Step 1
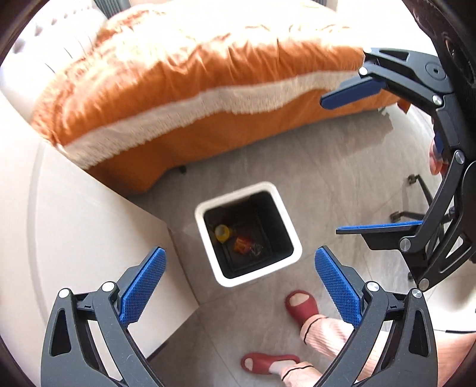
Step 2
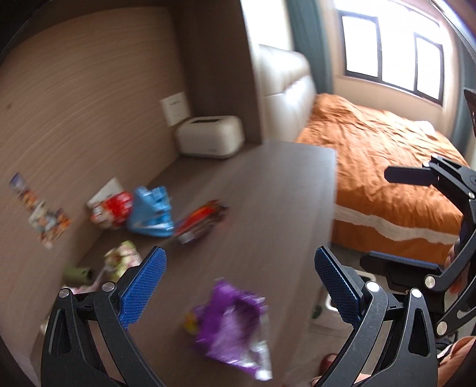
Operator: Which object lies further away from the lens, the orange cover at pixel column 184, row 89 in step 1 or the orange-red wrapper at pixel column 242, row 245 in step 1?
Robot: orange-red wrapper
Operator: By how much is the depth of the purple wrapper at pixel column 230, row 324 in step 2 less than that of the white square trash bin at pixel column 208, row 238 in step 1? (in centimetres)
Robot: 27.0
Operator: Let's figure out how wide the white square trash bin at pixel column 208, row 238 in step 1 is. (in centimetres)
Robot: 21.4
